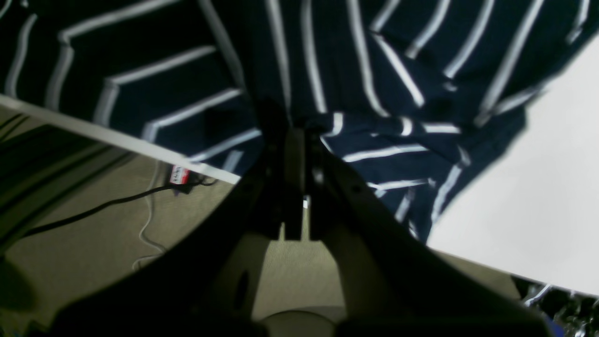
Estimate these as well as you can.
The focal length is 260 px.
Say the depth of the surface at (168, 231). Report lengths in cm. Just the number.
107.6
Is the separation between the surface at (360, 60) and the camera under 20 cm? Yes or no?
Yes
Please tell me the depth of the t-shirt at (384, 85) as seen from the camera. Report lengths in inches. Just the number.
5.7
